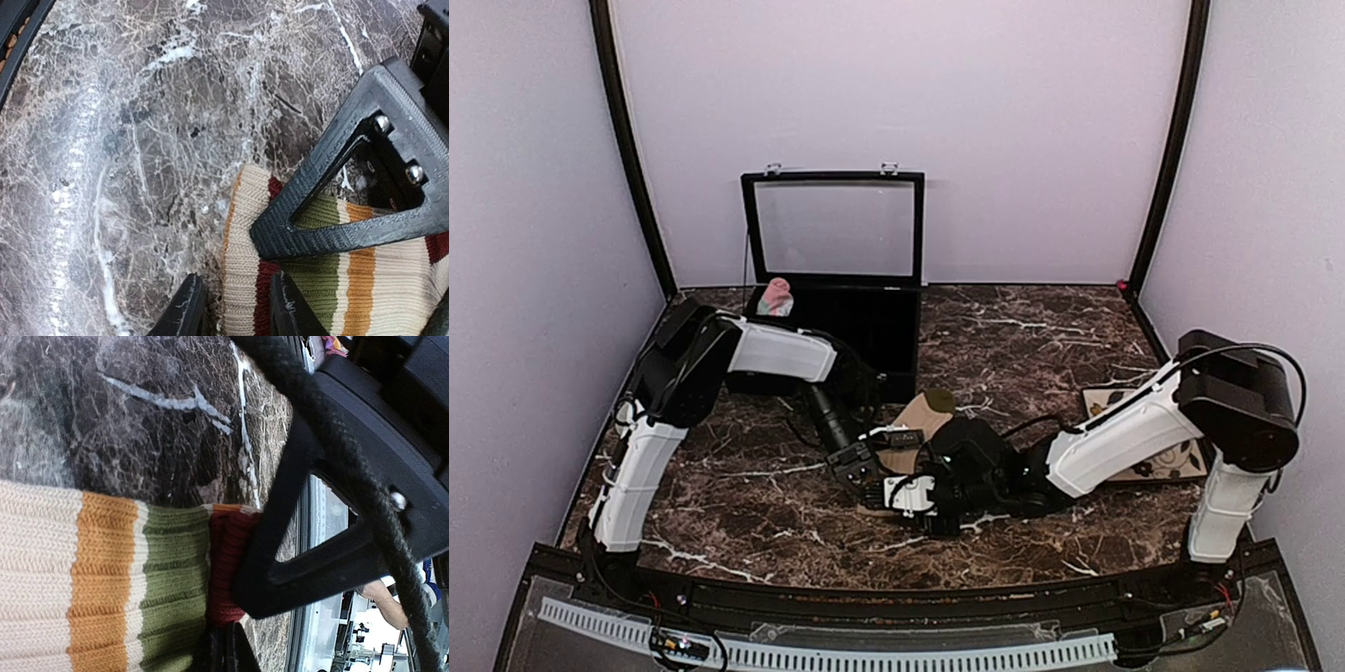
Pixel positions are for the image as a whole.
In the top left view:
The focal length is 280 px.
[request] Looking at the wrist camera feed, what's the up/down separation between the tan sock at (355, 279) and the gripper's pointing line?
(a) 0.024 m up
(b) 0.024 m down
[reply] b
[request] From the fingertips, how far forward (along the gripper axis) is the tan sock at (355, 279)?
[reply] 0.017 m
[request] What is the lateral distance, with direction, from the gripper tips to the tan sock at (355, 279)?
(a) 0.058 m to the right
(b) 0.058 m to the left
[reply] a
